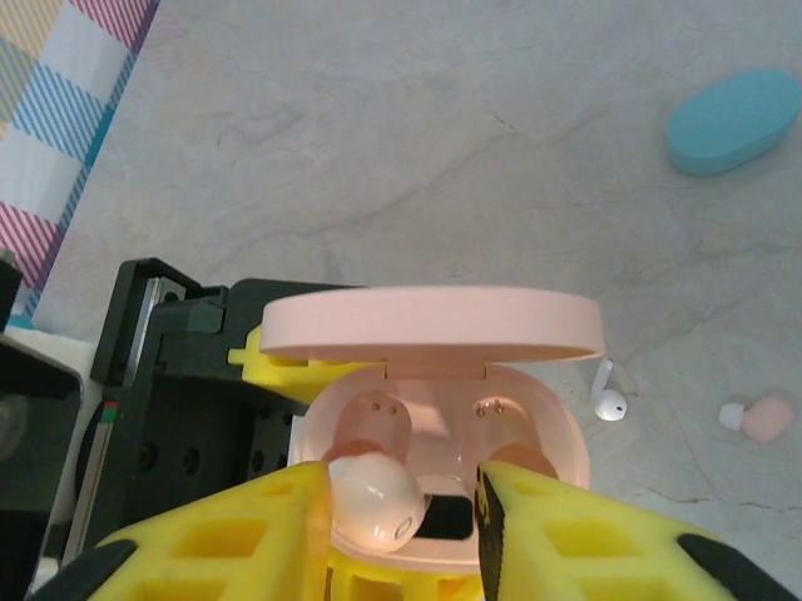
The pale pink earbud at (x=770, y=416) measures two centimetres across.
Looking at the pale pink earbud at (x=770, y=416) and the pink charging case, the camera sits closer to the pink charging case.
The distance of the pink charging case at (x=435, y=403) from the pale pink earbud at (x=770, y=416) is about twenty centimetres.
